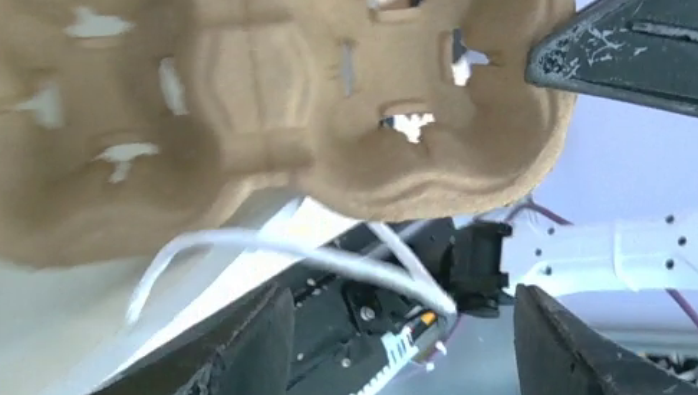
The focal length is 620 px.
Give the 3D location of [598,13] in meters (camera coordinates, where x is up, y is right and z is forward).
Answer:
(0.059, 0.079, 0.193)

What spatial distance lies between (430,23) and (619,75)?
2.78 inches

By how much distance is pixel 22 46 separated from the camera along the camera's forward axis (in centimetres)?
20.2

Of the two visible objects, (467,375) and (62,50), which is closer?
(62,50)

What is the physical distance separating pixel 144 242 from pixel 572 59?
0.151 metres

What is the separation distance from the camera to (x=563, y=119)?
211 millimetres

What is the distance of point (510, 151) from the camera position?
0.219 meters

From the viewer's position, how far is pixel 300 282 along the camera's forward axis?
573 millimetres

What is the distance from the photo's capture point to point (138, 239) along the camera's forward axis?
204 mm

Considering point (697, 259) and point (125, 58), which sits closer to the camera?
point (125, 58)

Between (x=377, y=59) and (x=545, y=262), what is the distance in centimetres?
34.6

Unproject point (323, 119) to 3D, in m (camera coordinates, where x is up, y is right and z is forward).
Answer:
(0.026, -0.008, 0.214)

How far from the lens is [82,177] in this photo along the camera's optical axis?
0.214 metres

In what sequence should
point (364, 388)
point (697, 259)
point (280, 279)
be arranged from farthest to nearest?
1. point (364, 388)
2. point (280, 279)
3. point (697, 259)

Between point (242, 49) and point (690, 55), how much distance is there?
0.466 ft

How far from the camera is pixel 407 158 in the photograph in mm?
224

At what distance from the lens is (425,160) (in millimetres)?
223
